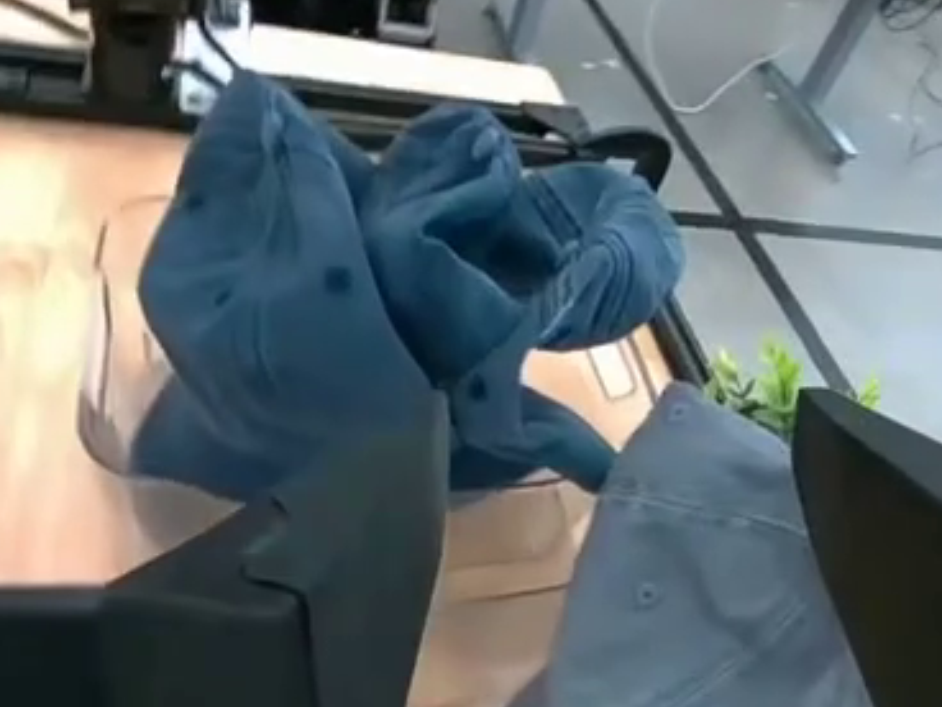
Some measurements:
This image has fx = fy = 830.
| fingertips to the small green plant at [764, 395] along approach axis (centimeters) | 23.5 |
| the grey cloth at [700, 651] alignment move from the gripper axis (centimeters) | 3.9 to the right, 13.6 down |
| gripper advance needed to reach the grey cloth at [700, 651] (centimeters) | 9.7 |
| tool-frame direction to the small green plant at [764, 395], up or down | down |
